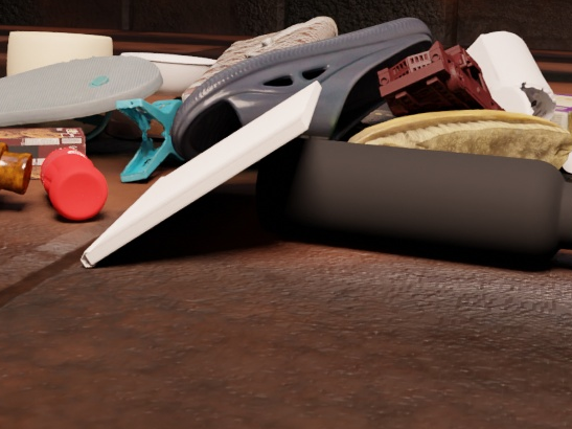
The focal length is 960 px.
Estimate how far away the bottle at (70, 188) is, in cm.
66.4
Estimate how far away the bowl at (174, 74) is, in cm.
104.7
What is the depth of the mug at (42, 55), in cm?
94.4
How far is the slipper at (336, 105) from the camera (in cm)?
83.0
